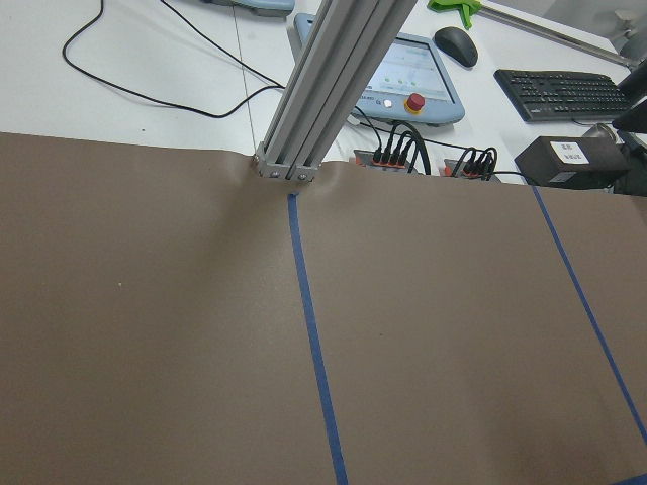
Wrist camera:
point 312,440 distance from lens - 40.2 centimeters
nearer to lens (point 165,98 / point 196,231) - point 196,231
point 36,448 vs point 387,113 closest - point 36,448
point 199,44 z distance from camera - 73.9 centimeters
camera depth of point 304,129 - 46.0 centimeters
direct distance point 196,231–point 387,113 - 44.7 centimeters
